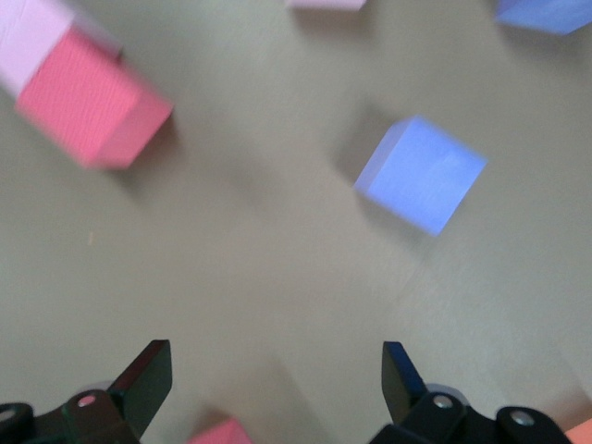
[request] Measure how far the surface at 165,107 and the surface at 539,195 are from each other. Answer in a sentence.
[reply] Measured point to point, the surface at 165,107 and the surface at 539,195 are 0.322 m apart.
[request] Estimate how far from the lens the surface at 99,423 is. Answer in a sentence.
[reply] The surface at 99,423 has a depth from the camera of 0.091 m.
[request] What's the z-distance of the surface at 78,304 from the camera? Answer in a sentence.
[reply] The surface at 78,304 lies at roughly 0.321 m from the camera.
[request] Estimate how far from the lens the surface at 387,195 is. Answer in a sentence.
[reply] The distance between the lens and the surface at 387,195 is 0.244 m.
